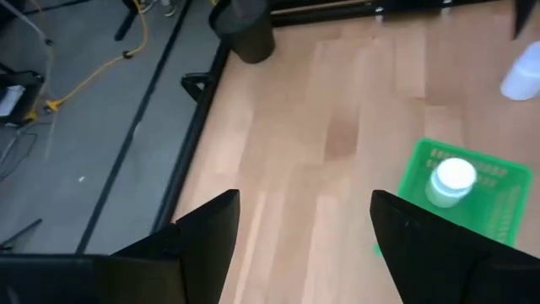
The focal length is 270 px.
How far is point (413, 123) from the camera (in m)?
0.407
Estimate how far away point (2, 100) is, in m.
2.414
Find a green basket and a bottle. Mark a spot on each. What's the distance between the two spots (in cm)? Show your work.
Green basket: pixel (488, 212), depth ≈ 32.7 cm
Bottle: pixel (452, 178), depth ≈ 28.7 cm
Offset across the image ≈ 8.3 cm
Depth offset = 32.7 − 28.7 = 4.0 cm
Distance = √(offset across the image² + depth offset²) = √(8.3² + 4.0²) = 9.2 cm
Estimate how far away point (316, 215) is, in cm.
39.3
